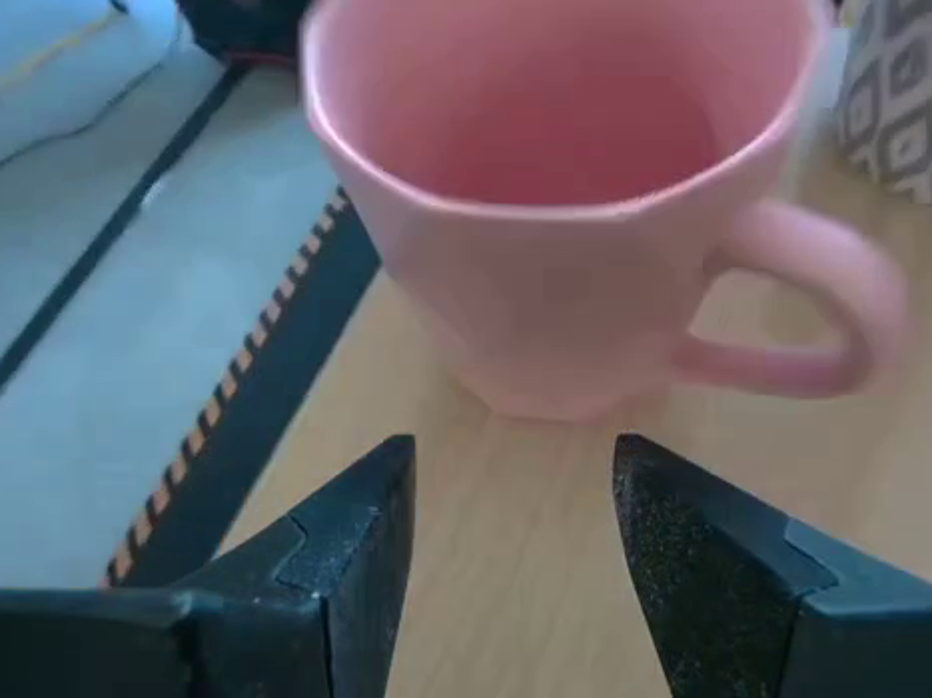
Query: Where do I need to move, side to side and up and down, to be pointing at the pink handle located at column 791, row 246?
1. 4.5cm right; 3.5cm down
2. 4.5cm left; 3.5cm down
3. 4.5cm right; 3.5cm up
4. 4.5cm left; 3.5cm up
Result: 3
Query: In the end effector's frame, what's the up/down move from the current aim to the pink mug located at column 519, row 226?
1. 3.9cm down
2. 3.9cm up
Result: 2
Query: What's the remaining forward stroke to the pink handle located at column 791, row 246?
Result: 0.7cm
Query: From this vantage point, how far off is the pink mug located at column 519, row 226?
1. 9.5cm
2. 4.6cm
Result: 1
